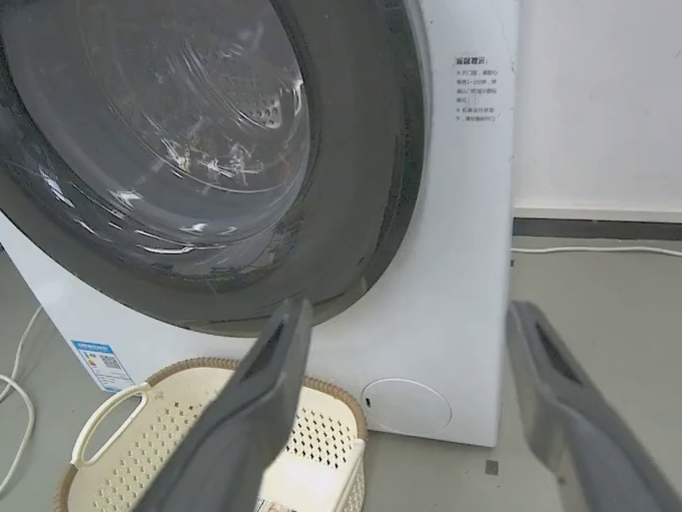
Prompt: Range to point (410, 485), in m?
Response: 0.610

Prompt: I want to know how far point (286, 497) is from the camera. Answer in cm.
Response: 62.2

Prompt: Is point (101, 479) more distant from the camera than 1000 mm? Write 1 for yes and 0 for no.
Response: 0

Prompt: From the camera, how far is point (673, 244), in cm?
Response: 89.5

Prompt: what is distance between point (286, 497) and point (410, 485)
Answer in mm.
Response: 159

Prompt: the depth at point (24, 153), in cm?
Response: 52.2

